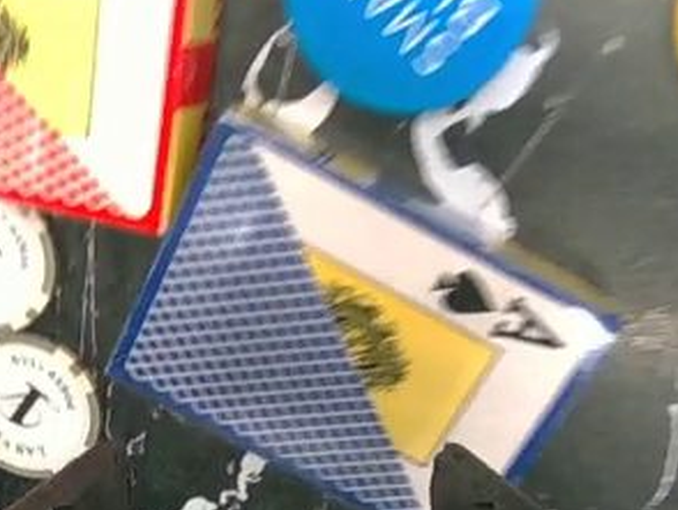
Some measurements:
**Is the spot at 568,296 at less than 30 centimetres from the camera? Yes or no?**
yes

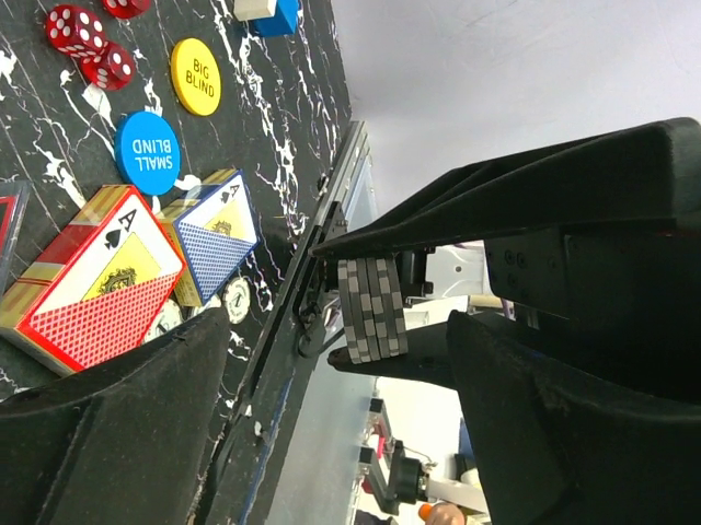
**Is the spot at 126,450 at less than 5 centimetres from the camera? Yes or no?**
no

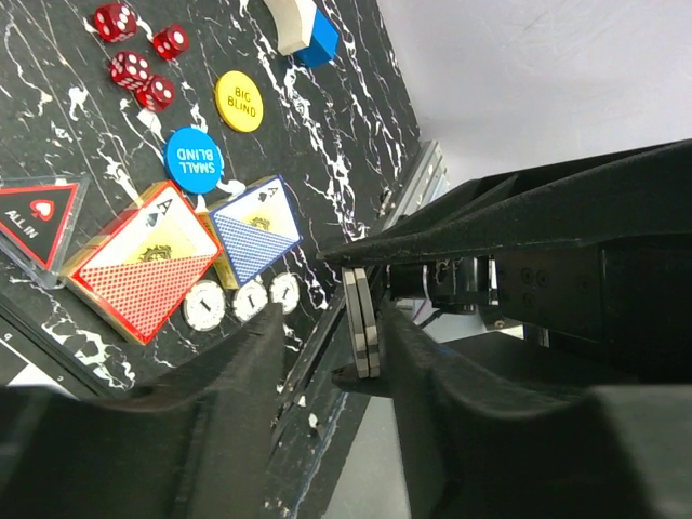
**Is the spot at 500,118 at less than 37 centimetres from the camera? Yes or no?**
no

